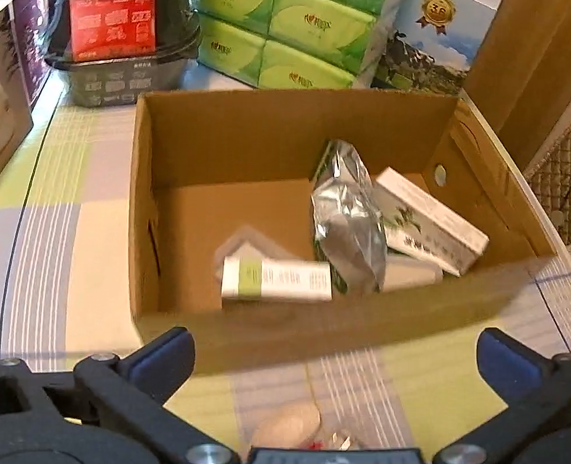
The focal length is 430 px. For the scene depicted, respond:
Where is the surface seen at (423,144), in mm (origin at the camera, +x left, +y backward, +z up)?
(-160, -483, 103)

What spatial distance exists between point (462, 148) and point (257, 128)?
0.217 m

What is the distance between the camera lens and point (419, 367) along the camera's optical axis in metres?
0.384

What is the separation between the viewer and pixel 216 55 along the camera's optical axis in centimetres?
57.7

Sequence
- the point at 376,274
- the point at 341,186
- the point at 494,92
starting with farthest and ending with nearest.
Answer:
1. the point at 494,92
2. the point at 341,186
3. the point at 376,274

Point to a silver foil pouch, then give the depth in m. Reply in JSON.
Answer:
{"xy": [348, 220], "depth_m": 0.383}

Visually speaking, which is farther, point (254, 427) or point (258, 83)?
point (258, 83)

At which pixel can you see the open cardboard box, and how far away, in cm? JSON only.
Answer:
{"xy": [287, 328], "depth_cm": 29.5}

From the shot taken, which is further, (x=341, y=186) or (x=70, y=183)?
(x=70, y=183)

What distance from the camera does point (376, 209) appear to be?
39.1 centimetres

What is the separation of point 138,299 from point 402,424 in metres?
0.249

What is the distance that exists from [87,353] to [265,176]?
265 millimetres

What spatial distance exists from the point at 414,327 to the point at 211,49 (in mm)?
459

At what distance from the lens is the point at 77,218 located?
426 mm

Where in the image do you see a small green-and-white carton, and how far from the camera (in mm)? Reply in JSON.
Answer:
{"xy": [279, 279], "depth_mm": 278}

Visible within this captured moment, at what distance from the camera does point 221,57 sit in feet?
1.891

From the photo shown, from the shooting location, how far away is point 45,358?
33.7 cm

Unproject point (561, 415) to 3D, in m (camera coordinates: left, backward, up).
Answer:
(-0.053, -0.066, -0.037)

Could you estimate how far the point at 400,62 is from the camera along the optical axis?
22.56 inches

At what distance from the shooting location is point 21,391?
7.7 cm

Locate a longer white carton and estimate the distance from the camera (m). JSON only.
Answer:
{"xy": [430, 220], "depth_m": 0.402}

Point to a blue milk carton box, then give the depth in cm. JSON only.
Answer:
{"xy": [433, 36], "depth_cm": 52.0}
